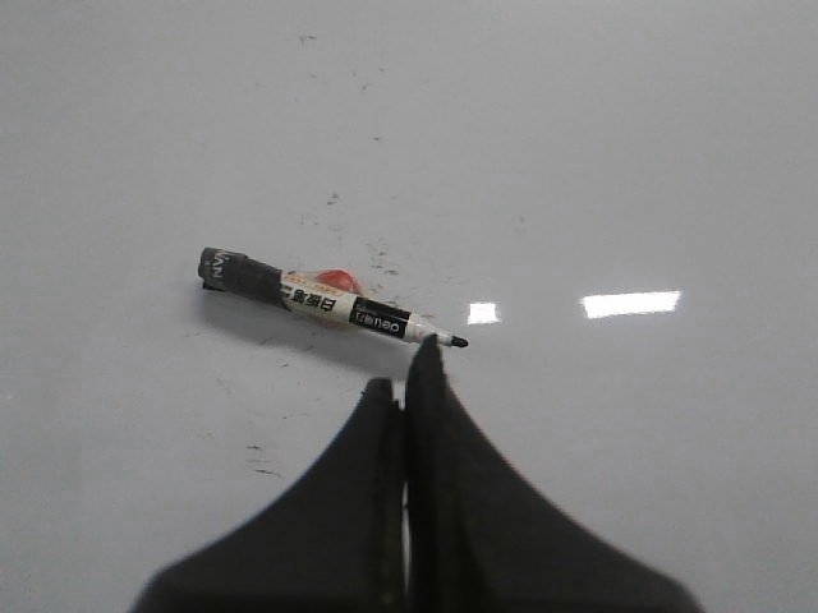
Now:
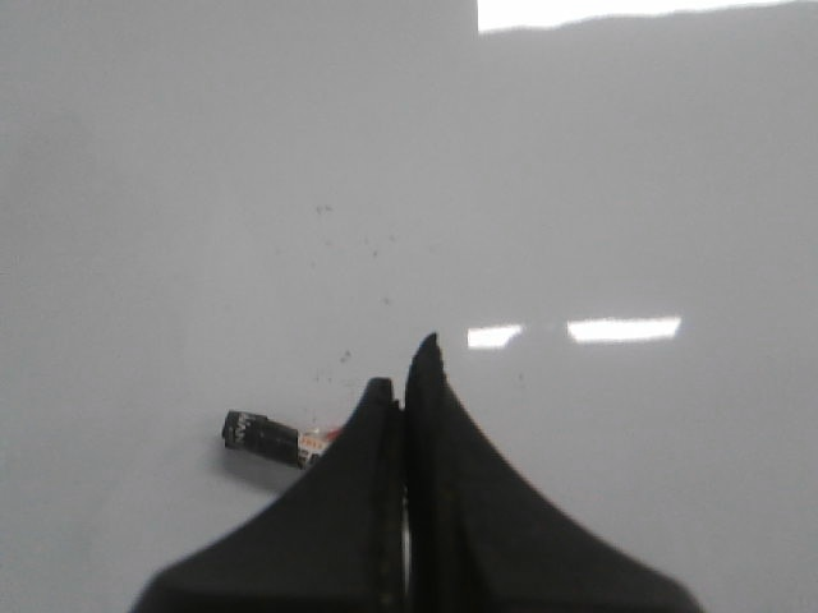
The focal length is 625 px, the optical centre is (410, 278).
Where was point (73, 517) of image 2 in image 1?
[38, 369]
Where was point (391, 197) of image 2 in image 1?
[382, 30]
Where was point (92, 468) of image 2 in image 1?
[59, 317]
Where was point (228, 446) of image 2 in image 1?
[206, 287]
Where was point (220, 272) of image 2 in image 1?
[196, 111]
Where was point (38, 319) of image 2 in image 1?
[0, 163]
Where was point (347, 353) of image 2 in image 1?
[334, 195]
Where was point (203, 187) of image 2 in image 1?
[177, 21]
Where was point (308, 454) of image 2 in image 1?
[292, 289]
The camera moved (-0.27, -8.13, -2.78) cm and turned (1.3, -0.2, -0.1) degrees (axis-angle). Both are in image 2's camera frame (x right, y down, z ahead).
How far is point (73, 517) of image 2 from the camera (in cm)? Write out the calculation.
Same point in image 1: (38, 369)
Lens distortion: small
Without the rotation = (38, 369) rotated by (-1.3, 0.2, 0.1) degrees = (39, 383)
Parallax in y = 383 - 517 = -134 px
Pixels from centre = 383 - 278 = 105 px
Depth = (focal length · move down - pixels from centre · move ahead) / parallax = (625 · (-8.13) - 105 · (-2.78)) / (-134) = (-5081.25 - (-291.9)) / (-134) = -4789.35 / (-134) = 35.7 cm
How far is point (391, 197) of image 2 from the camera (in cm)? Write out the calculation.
Same point in image 1: (382, 30)
Lens distortion: small
Without the rotation = (382, 30) rotated by (-1.3, 0.2, 0.1) degrees = (385, 46)
Parallax in y = 46 - 197 = -151 px
Pixels from centre = 46 - 278 = -232 px
Depth = (focal length · move down - pixels from centre · move ahead) / parallax = (625 · (-8.13) - (-232) · (-2.78)) / (-151) = (-5081.25 - 644.96) / (-151) = -5726.21 / (-151) = 37.9 cm
